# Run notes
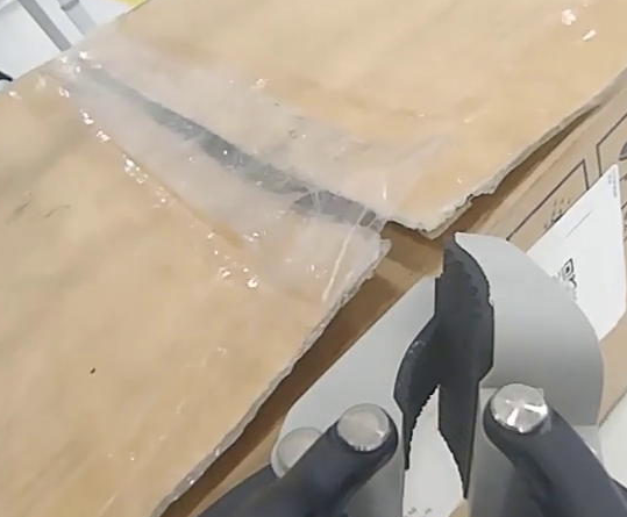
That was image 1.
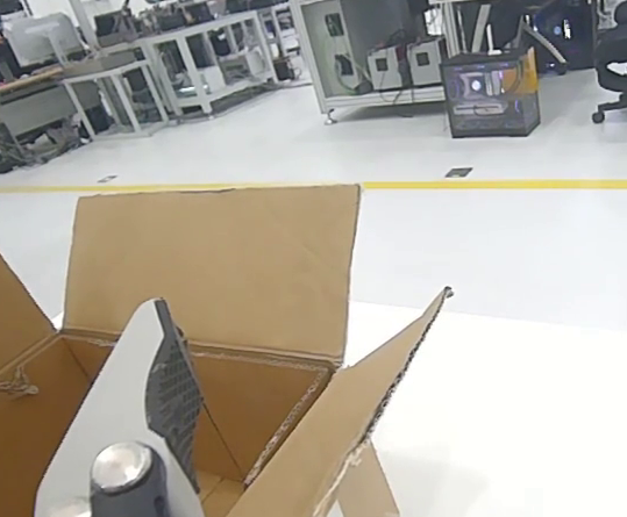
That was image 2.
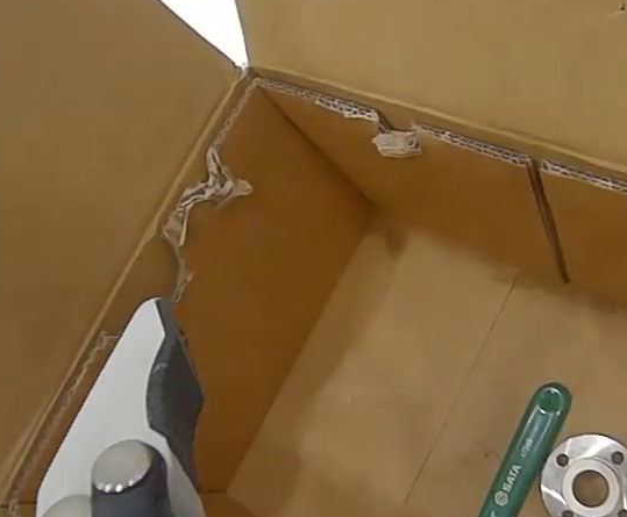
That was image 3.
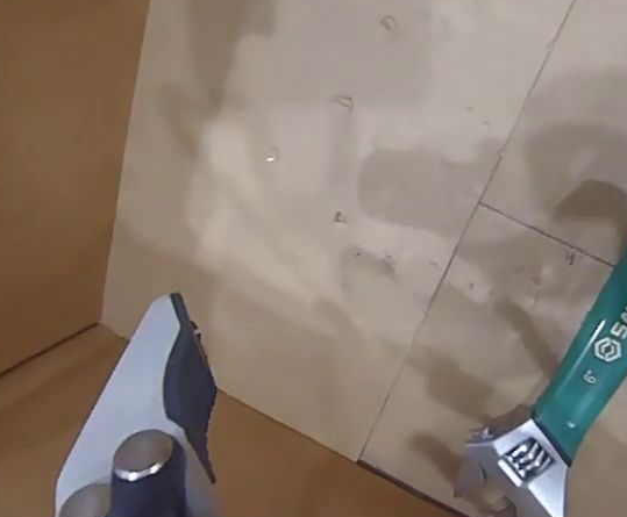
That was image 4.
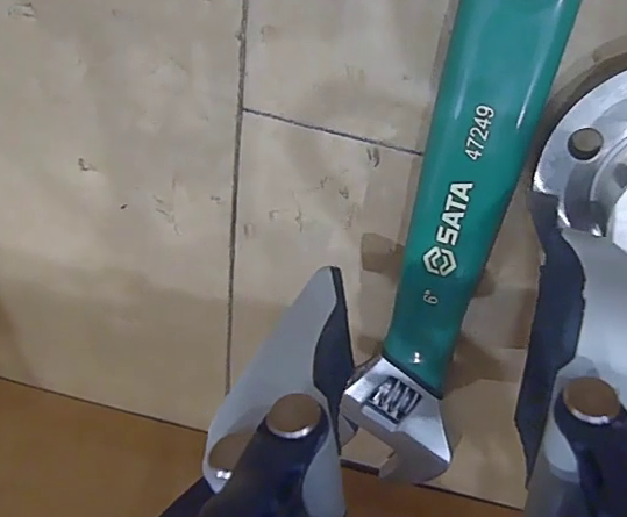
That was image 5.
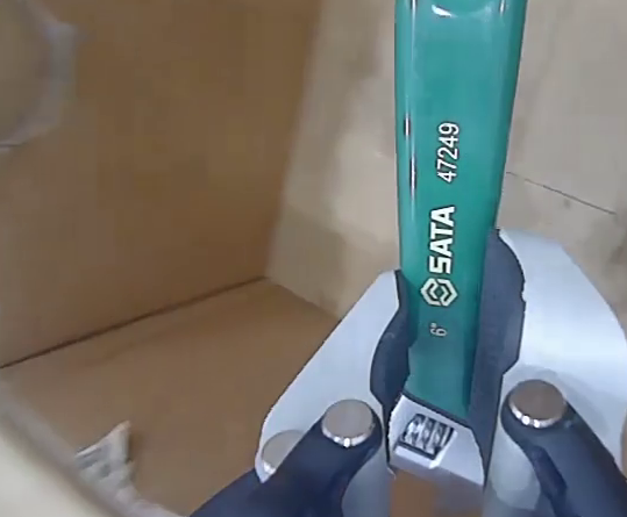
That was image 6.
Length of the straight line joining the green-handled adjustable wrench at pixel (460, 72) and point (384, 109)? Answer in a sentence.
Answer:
I get 176mm.
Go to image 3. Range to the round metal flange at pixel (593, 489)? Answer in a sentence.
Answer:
Its depth is about 269mm.
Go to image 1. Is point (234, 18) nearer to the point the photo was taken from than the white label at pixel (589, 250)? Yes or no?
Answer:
no
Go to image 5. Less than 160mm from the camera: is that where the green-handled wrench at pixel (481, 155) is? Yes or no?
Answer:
yes
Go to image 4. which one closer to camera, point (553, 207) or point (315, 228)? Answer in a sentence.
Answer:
I'd say point (553, 207).
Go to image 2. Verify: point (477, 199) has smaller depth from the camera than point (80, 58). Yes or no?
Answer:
yes
